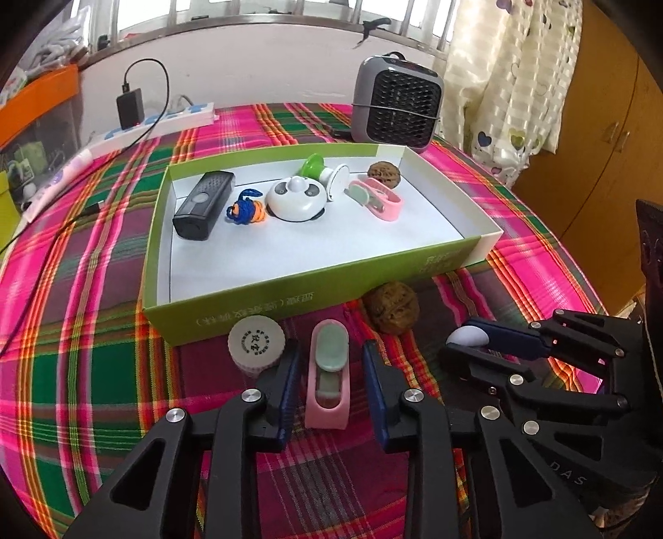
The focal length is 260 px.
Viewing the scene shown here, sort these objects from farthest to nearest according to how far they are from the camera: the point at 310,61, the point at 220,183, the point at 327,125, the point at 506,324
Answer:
1. the point at 310,61
2. the point at 327,125
3. the point at 220,183
4. the point at 506,324

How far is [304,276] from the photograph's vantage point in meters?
0.112

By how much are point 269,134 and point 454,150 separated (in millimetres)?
336

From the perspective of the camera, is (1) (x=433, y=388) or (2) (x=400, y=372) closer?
(2) (x=400, y=372)

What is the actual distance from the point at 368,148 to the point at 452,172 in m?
0.161

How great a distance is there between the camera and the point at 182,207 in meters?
0.149

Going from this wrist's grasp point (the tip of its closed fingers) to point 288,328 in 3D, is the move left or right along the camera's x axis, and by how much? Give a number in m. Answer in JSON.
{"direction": "left", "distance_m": 0.023}

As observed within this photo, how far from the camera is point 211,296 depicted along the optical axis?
98 mm

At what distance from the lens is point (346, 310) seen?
0.147 m

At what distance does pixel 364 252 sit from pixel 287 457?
13.7 cm

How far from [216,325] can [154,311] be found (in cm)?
3.3

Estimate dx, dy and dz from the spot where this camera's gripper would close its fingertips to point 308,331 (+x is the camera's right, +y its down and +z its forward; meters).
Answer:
(-0.012, -0.008, 0.006)

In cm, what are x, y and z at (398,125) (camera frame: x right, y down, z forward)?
(8.4, -19.5, 26.8)

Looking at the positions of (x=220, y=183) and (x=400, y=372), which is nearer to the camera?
(x=400, y=372)

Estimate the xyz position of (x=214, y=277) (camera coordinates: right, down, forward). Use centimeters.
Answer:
(-7.2, -0.3, 14.6)

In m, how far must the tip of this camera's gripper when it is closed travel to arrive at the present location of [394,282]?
0.050

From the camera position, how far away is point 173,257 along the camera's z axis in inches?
5.84

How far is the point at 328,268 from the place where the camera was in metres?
0.116

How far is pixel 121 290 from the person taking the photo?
129 millimetres

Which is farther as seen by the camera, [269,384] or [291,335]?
[291,335]

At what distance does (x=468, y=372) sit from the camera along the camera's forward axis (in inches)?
4.43

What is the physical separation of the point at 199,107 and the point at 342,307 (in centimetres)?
42.3

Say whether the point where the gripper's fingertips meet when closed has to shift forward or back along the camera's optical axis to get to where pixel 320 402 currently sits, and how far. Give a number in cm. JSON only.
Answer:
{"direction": "back", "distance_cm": 3.0}

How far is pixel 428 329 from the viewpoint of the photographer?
5.79 inches

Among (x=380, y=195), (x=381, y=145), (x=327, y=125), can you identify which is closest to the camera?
(x=380, y=195)

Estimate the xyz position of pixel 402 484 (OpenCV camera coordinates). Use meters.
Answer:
(0.034, 0.097, 0.090)

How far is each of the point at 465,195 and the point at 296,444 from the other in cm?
22.3
